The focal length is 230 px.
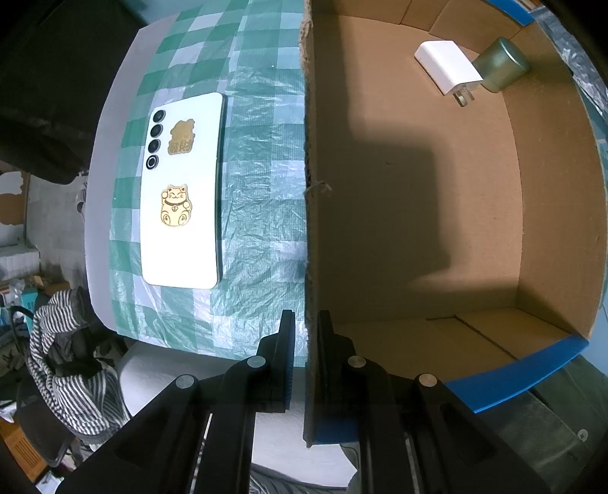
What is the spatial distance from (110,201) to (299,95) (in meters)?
0.198

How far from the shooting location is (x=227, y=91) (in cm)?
15.1

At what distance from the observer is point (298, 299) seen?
0.560ft

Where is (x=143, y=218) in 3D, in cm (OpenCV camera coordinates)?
(-13.4, -3.1, 16.1)

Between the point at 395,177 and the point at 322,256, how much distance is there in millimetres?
80

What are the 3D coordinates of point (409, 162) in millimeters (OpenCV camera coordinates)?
(82, -71, 154)

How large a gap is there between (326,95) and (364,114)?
3.3cm

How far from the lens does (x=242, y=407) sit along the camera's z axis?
5.5 cm

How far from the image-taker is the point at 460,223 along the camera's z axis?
158 millimetres

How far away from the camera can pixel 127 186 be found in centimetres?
16.2

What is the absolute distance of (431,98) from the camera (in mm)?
145

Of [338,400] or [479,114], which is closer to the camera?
[338,400]

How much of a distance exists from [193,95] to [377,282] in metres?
0.219

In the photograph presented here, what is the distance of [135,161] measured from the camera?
15.9 centimetres

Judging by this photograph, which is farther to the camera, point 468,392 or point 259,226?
point 259,226

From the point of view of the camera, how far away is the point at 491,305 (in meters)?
0.166

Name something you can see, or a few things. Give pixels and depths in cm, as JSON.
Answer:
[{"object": "checked cloth", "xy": [258, 159], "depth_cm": 15.9}, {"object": "white phone", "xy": [182, 189], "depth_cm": 15.8}]

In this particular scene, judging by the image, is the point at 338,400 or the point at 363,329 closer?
the point at 338,400
